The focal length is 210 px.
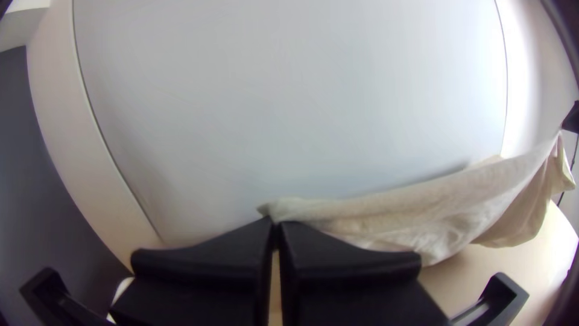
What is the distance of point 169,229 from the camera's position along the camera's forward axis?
2.576ft

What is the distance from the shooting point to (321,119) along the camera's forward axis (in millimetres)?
573

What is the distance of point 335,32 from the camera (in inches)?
18.13

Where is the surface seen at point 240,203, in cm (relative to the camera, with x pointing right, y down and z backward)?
(-11.9, 12.7, -70.7)

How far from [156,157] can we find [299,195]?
1.664 ft

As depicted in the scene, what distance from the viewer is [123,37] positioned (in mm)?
437

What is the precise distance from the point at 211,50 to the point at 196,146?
0.292 meters

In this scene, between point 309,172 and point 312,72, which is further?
point 309,172

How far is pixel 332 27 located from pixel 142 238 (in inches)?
45.44

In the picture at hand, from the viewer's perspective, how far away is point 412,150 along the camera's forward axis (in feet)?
2.004

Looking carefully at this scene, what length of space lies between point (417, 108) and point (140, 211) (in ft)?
3.716

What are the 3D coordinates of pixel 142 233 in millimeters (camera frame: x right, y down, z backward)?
(-634, 317, -816)

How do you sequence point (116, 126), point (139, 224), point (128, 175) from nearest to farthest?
point (116, 126) < point (128, 175) < point (139, 224)

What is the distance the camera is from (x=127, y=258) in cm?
94.6

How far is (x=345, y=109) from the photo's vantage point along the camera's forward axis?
55.8 cm

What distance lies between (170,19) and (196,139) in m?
0.384

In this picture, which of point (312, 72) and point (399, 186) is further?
point (399, 186)

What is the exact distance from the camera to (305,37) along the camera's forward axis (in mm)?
470

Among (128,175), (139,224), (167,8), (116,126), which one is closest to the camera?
(167,8)

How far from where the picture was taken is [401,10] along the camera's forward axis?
0.408 meters

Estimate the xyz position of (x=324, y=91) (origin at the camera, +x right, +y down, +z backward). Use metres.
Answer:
(0.136, -0.208, -0.536)

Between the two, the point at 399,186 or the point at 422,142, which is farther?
the point at 399,186

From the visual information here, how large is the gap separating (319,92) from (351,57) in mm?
141
